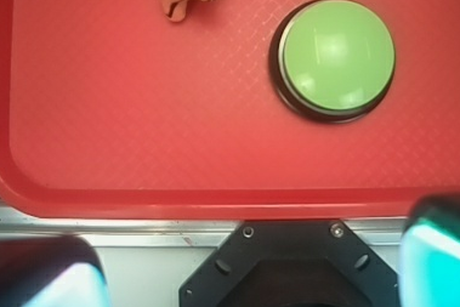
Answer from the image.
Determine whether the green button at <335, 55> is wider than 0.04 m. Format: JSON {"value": true}
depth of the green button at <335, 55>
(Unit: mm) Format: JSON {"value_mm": 250}
